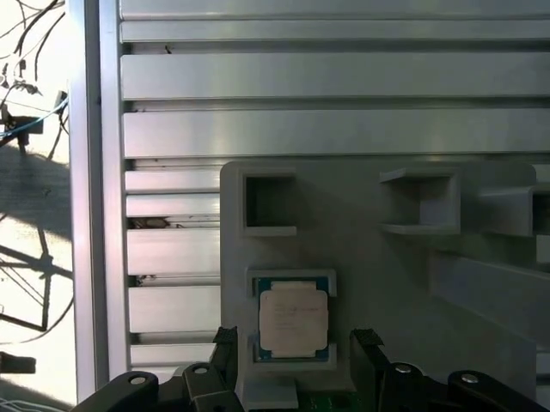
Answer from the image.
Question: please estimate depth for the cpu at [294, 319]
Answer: Roughly 21.3 centimeters

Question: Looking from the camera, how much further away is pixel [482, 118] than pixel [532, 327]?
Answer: Roughly 9.5 centimeters

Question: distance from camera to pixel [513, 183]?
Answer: Roughly 23.1 centimeters

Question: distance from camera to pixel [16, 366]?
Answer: Roughly 105.4 centimeters

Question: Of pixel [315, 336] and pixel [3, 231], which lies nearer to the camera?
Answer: Pixel [315, 336]

